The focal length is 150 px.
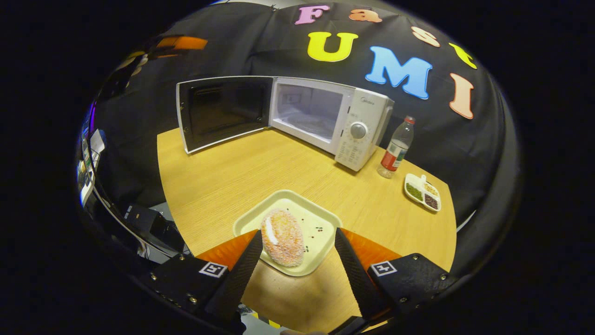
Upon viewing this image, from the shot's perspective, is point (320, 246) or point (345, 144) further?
point (345, 144)

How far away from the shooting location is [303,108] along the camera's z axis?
0.448 m

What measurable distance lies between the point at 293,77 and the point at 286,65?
2.029 feet

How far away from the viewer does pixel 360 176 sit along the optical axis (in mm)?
395

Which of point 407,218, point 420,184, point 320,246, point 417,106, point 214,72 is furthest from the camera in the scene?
point 214,72

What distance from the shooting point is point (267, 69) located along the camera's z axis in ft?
2.606

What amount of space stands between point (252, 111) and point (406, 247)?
23.73 inches

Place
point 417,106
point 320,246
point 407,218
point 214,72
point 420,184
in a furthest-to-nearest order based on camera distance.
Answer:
point 214,72, point 417,106, point 420,184, point 407,218, point 320,246

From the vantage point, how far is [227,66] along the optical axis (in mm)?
768

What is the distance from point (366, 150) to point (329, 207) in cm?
18.2

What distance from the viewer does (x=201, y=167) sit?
12.51 inches

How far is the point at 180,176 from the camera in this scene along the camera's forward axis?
0.915 feet

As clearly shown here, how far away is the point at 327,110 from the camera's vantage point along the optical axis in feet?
1.329

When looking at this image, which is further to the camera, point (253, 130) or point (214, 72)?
point (214, 72)

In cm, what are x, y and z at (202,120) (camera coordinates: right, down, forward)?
(-26.3, -15.6, 32.5)

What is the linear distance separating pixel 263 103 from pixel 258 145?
176 mm

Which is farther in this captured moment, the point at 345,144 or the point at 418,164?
the point at 418,164

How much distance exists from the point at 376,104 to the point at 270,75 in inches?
34.58

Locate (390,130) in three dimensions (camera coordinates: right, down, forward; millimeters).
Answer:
(467, -234, 628)

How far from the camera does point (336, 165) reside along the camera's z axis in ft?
1.384

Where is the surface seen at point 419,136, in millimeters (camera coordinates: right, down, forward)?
(600, -194, 539)

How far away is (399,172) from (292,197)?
0.419m

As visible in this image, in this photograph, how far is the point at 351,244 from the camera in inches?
4.24
